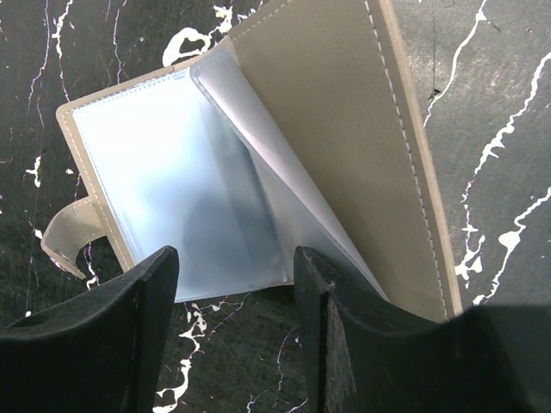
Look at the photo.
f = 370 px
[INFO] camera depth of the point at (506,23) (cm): 13.0
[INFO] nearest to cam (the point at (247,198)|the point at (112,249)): point at (247,198)
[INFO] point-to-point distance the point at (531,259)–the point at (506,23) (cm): 8.8
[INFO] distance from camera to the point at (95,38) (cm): 15.5
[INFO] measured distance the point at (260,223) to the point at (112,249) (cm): 8.5
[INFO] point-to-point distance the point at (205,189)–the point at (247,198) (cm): 1.8
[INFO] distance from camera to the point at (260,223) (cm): 15.1
